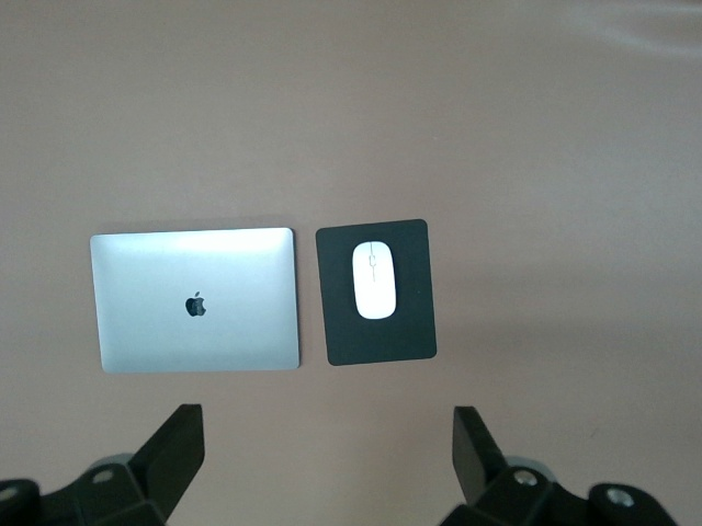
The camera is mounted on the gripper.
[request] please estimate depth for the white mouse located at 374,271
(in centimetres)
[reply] 61.2
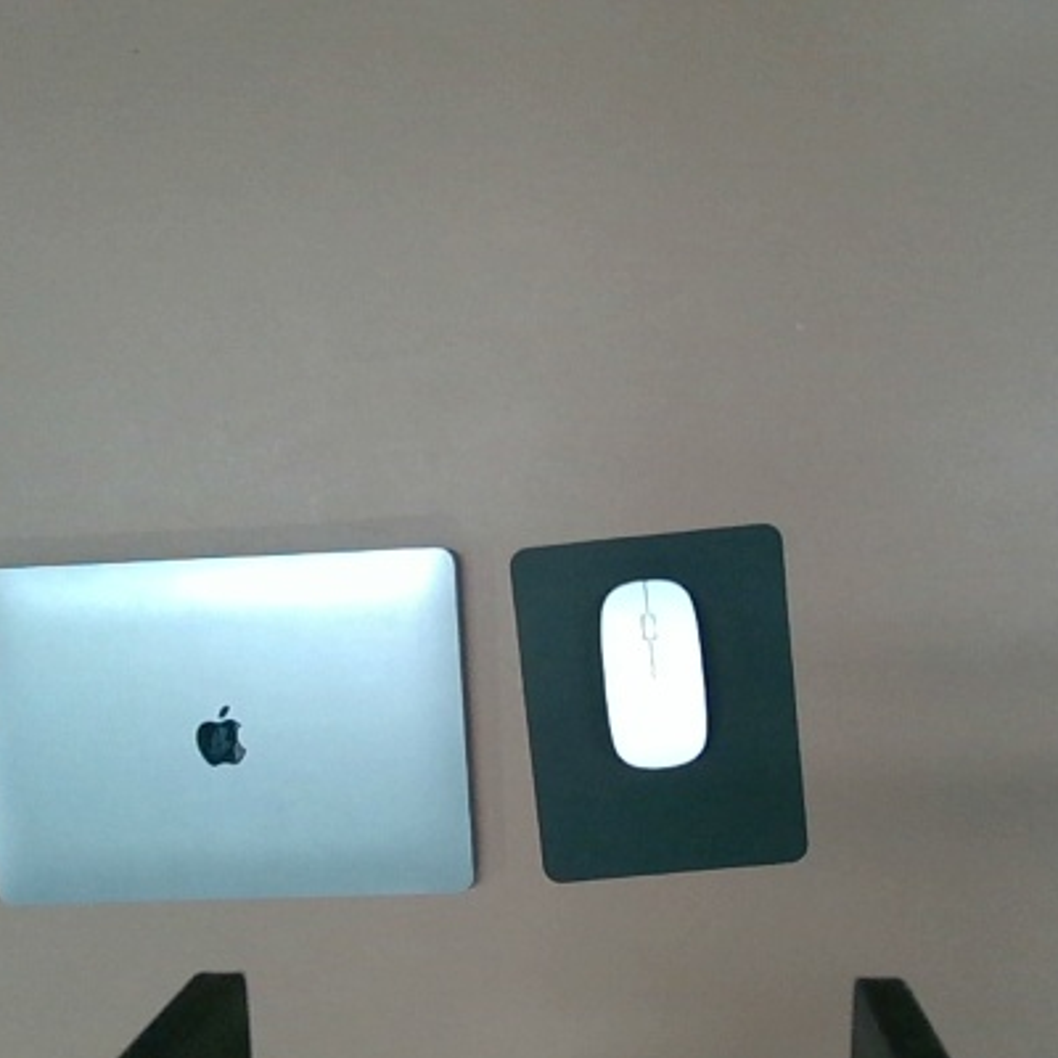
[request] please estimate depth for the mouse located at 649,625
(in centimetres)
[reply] 60.9
